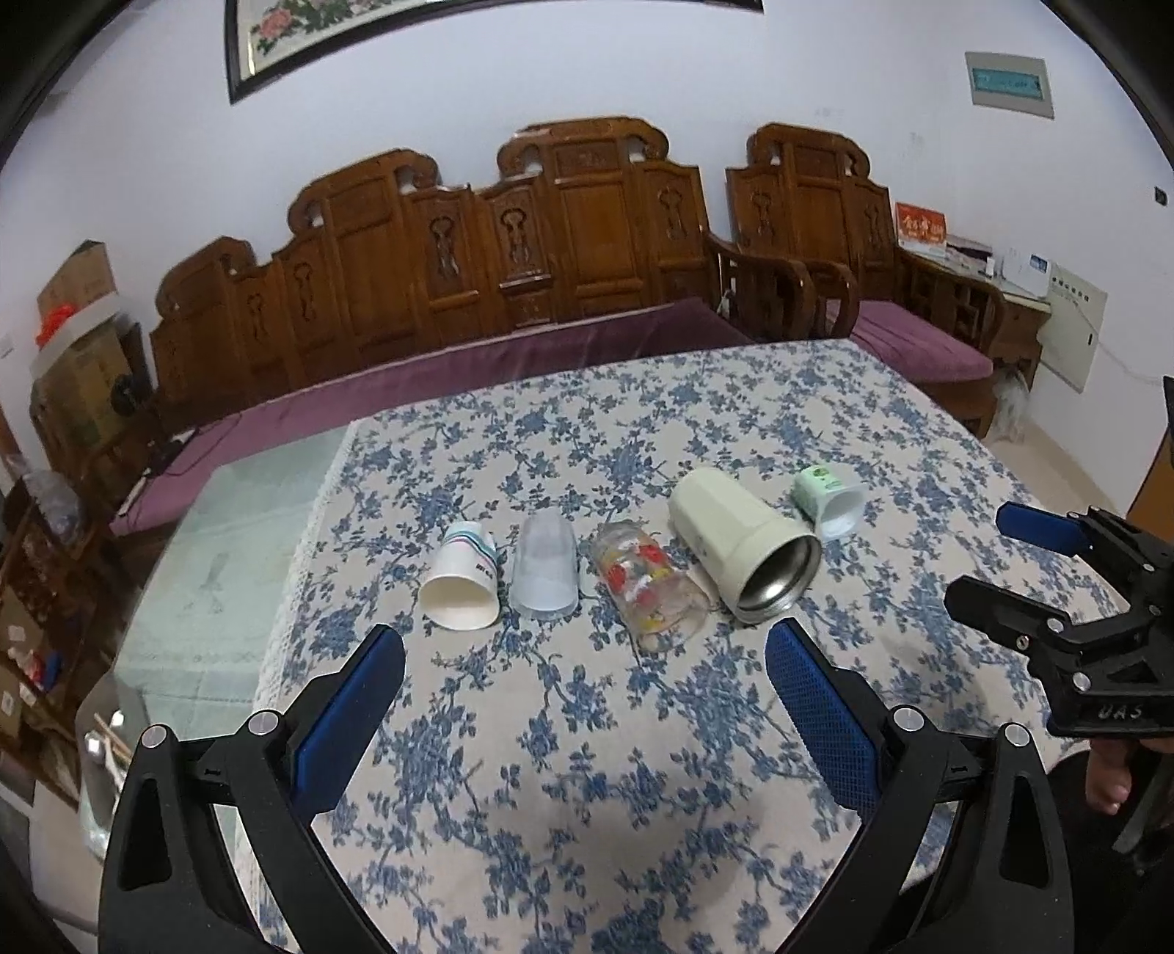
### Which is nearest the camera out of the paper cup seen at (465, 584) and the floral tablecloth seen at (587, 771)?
floral tablecloth

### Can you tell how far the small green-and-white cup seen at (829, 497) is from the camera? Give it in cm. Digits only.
38.0

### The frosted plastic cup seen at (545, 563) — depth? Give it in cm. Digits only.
41.2

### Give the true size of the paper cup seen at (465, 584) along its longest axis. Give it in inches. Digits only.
3.9

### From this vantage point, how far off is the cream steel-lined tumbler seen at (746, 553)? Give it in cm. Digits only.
31.7

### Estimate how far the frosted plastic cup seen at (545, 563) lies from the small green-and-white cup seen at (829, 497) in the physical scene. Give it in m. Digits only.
0.274

